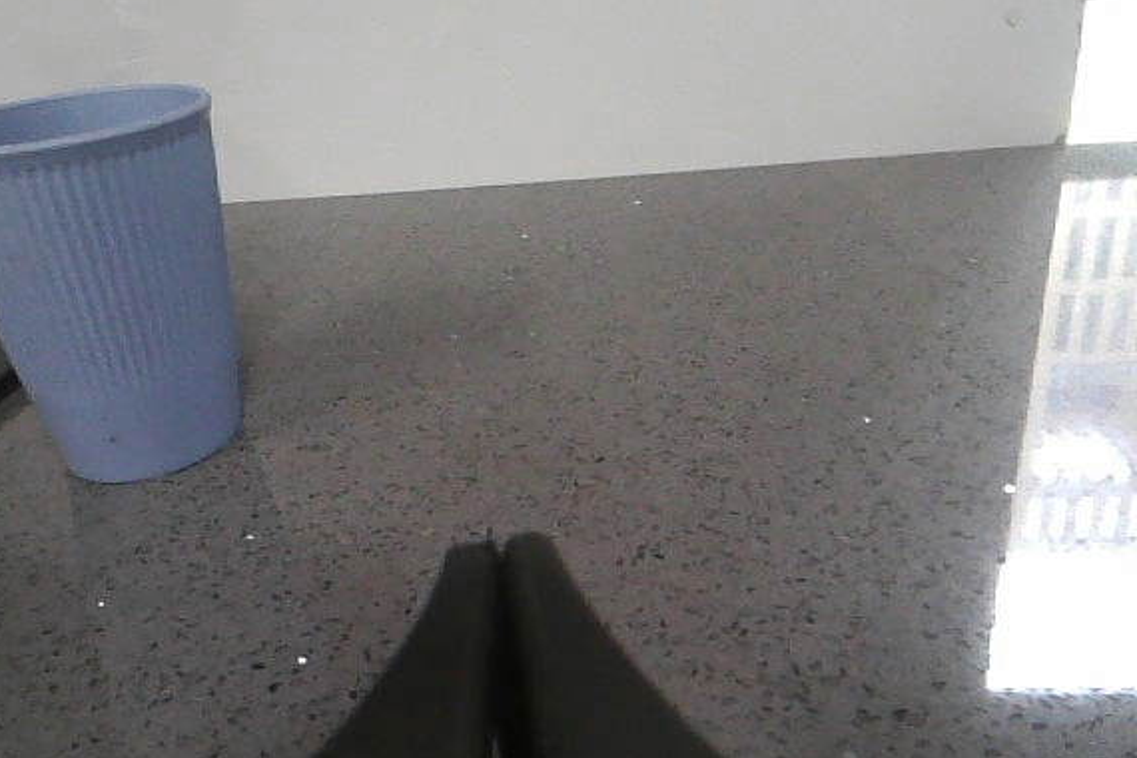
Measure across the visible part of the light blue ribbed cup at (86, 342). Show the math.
Actual span ≈ 12.4 cm
Edge pixels: (51, 96), (106, 481)
Span in pixels = √((106 − 51)² + (481 − 96)²) = 389 px
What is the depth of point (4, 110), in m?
0.306
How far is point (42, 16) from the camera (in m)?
0.546
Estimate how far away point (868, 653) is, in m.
0.210
